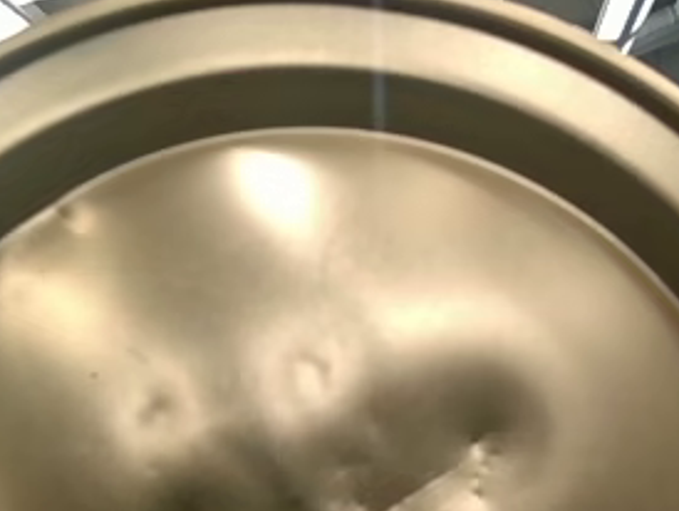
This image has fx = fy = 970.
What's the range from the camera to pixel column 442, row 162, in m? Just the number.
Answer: 0.156
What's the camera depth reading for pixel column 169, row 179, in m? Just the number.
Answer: 0.156
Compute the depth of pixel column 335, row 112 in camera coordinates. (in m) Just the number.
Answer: 0.157
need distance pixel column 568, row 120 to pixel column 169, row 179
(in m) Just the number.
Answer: 0.063
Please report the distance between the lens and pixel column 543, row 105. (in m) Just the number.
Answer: 0.150
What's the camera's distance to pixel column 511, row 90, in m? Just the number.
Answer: 0.151
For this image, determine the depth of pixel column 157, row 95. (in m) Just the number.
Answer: 0.154
